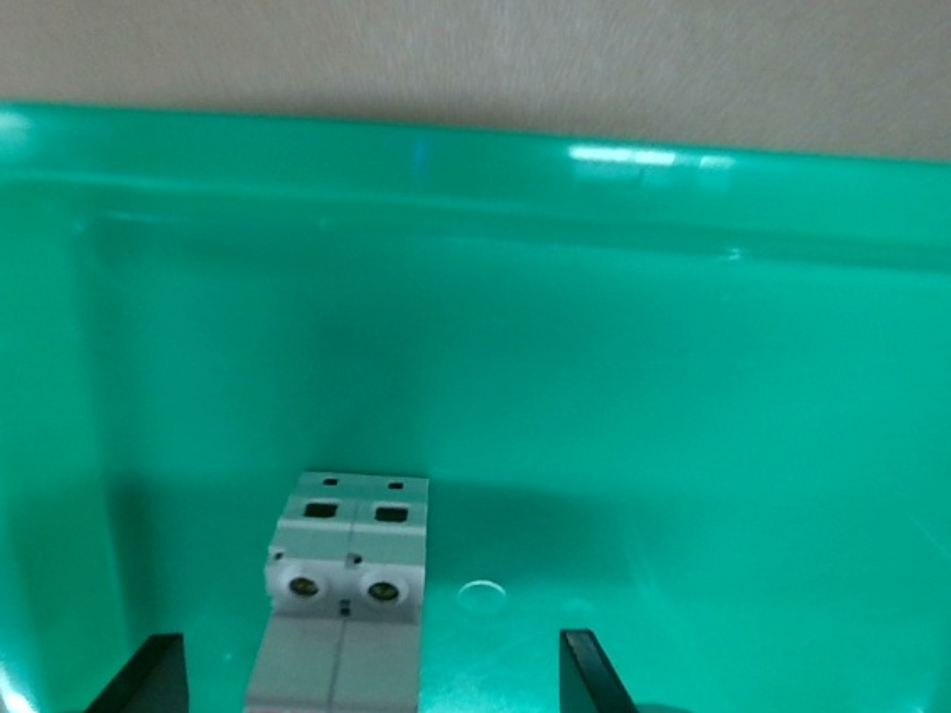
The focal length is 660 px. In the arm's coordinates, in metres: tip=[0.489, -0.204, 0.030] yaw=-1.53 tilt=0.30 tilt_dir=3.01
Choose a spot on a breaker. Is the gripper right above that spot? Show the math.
Breaker: pixel (344, 582)
Going straight down, the gripper lands at: (372, 644)
Error right in the picture ≈ -0.004 m
Error up in the picture ≈ 0.026 m
Picture right, in the arm's axes = (cos(yaw), sin(yaw)) = (cos(-1.53), sin(-1.53)) = (0.041, -0.999)
Picture up, in the arm's axes = (-sin(yaw), cos(yaw)) = (0.999, 0.041)
Move = error right × picture right + error up × picture up = -0.004 × (0.041, -0.999) + 0.026 × (0.999, 0.041) = (0.026, 0.005) m
Goal = tip + move = (0.489, -0.204) + (0.026, 0.005) = (0.515, -0.199) m
Distance to move = √(0.026² + 0.005²) = 0.026 m
Lined up (within 0.02 m)? 0.026 ≥ 0.02, so no
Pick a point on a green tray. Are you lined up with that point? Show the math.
Green tray: pixel (629, 337)
Going straight down, the gripper lands at: (372, 644)
Error right in the picture ≈ 0.063 m
Error up in the picture ≈ 0.071 m
Picture right, in the arm's axes = (cos(yaw), sin(yaw)) = (cos(-1.53), sin(-1.53)) = (0.041, -0.999)
Picture up, in the arm's axes = (-sin(yaw), cos(yaw)) = (0.999, 0.041)
Move = error right × picture right + error up × picture up = 0.063 × (0.041, -0.999) + 0.071 × (0.999, 0.041) = (0.074, -0.060) m
Goal = tip + move = (0.489, -0.204) + (0.074, -0.060) = (0.563, -0.264) m
Distance to move = √(0.074² + (-0.060)²) = 0.095 m
Lined up (within 0.02 m)? 0.095 ≥ 0.02, so no
